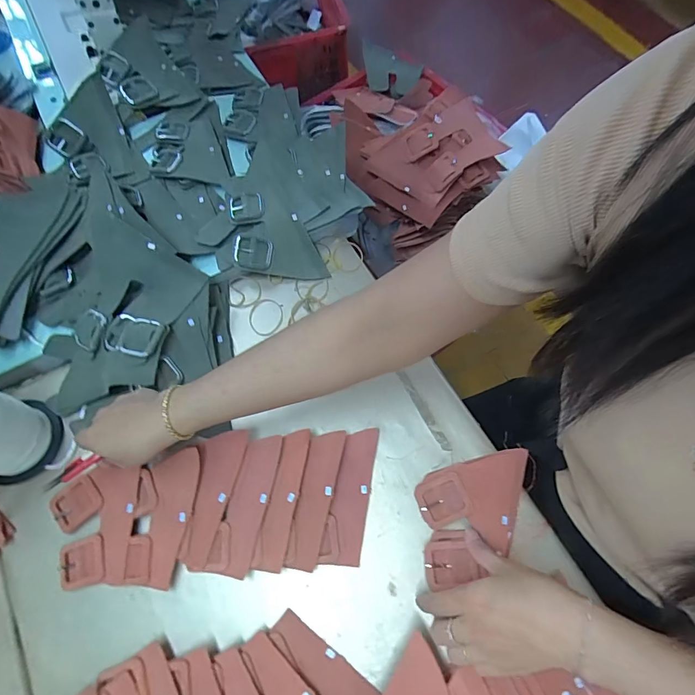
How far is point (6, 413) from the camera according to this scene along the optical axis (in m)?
0.426

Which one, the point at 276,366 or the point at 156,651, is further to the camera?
the point at 156,651

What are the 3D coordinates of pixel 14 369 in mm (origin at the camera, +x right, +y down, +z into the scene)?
(-396, 27, 504)

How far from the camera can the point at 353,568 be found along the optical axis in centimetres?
42.2

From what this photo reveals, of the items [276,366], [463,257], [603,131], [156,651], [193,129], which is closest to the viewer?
[603,131]

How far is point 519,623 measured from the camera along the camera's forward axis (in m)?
0.302

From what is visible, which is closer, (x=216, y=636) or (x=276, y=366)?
(x=276, y=366)

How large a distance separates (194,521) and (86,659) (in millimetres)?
161

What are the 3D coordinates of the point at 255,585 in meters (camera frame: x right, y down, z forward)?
(-0.095, 0.247, 0.422)

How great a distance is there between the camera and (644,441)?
0.765 ft

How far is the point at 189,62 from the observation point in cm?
68.0

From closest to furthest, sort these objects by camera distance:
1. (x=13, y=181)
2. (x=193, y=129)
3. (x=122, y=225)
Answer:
(x=122, y=225) < (x=13, y=181) < (x=193, y=129)

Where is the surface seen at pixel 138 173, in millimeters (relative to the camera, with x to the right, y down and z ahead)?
(-292, -243, 598)

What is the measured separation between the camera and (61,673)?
40.1cm

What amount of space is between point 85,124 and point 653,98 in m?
0.698

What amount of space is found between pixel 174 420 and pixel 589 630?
1.183 feet

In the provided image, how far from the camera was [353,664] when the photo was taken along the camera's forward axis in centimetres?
39.0

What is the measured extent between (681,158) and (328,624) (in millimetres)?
457

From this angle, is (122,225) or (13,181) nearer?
(122,225)

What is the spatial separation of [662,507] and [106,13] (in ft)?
2.926

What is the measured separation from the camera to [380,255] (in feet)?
2.518

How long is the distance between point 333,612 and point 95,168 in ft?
2.127

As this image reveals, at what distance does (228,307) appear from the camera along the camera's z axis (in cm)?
54.0
